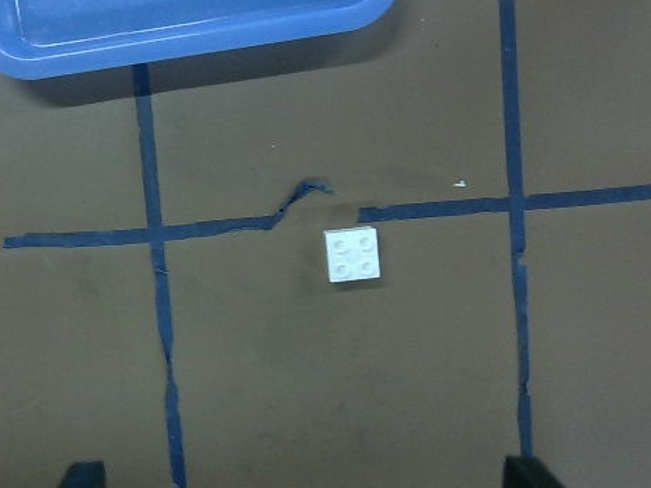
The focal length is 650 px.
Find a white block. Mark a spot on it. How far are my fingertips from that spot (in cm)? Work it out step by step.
Where the fingertips would meet: pixel (300, 474), depth ≈ 16.0 cm
White block: pixel (351, 247), depth ≈ 41.6 cm
Ahead = object depth - fingertip depth = 41.6 - 16.0 = 25.6 cm
Right of the fingertips ≈ 5.1 cm
Down from the fingertips ≈ -5.3 cm
Distance = √(ahead² + right² + down²) = √(25.6² + 5.1² + (-5.3)²) = 26.6 cm
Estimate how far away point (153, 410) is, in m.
0.447
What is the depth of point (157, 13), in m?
0.422
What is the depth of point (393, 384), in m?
0.445
